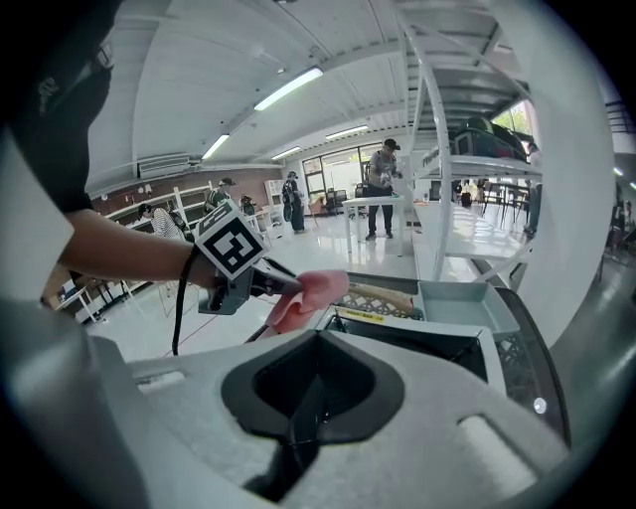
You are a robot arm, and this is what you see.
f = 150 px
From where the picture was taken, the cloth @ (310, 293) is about 0.269 meters away.
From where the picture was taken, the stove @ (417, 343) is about 0.154 meters away.
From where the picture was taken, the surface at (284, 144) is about 3.910 meters away.
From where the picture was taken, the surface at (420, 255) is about 1.472 meters away.
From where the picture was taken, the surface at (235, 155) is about 3.865 meters away.
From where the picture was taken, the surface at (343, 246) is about 2.598 meters away.
